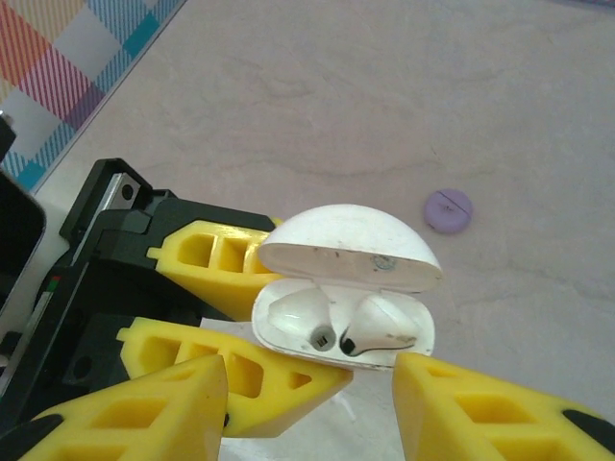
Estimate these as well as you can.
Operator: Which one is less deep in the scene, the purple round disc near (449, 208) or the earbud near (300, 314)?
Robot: The earbud
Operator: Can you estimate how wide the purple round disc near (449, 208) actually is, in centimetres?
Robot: 4.9 centimetres
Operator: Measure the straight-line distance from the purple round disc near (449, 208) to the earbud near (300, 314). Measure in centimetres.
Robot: 34.5 centimetres
